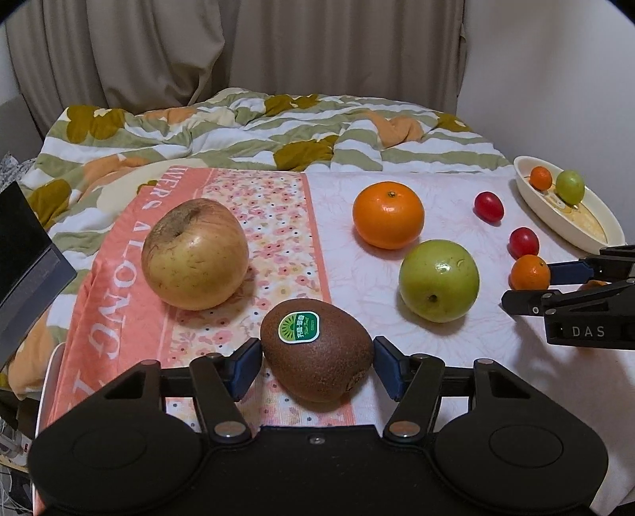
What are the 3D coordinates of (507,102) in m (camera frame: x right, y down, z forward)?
(0.763, -0.702, 0.856)

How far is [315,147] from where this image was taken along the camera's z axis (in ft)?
2.271

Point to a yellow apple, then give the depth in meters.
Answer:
(195, 254), 0.157 meters

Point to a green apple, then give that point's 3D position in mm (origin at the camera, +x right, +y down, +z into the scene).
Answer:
[439, 280], at (71, 2, 165)

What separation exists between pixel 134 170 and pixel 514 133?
4.279 feet

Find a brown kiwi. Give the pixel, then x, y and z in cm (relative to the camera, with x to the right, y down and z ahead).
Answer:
[318,355], at (0.0, 3.6, 13.1)

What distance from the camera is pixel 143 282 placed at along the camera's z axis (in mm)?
202

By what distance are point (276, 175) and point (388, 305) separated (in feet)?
0.657

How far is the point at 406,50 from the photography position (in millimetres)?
1092

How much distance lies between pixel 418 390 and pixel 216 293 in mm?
132

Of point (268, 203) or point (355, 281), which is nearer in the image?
point (355, 281)

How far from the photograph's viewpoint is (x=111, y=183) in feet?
1.864

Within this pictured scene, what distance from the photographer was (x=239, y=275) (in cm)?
18.3

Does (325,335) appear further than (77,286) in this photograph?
No

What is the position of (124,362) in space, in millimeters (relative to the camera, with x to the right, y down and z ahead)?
(-130, 57, 162)

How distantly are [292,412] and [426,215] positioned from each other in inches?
8.56

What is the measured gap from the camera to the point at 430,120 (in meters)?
0.933

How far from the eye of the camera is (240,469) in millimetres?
49

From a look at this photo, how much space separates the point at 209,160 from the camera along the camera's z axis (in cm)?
65.0
